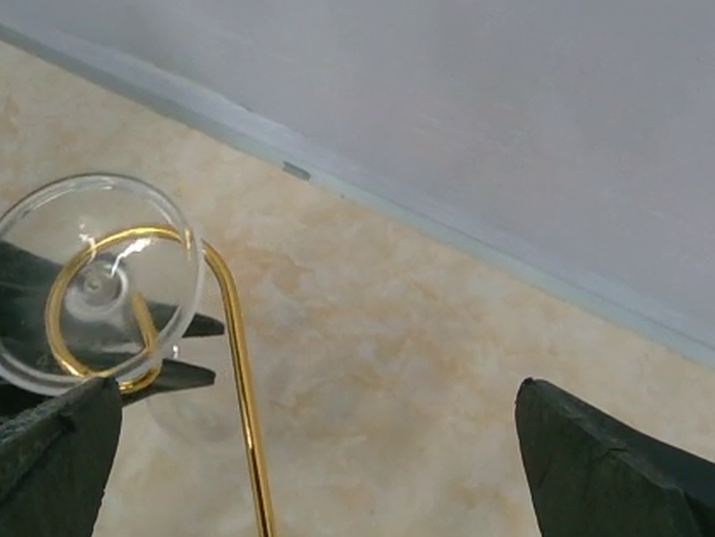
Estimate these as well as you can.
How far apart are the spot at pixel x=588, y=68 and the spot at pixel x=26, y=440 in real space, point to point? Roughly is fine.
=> 33 cm
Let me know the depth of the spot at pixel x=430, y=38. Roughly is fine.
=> 40 cm
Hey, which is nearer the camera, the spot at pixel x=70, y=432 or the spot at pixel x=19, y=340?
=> the spot at pixel x=70, y=432
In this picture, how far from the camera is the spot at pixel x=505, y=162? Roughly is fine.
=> 45 cm
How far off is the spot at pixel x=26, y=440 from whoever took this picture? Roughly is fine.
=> 10 cm
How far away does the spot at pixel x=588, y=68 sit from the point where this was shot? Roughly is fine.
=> 35 cm
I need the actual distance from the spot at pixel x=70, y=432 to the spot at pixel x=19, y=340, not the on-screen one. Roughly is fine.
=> 12 cm
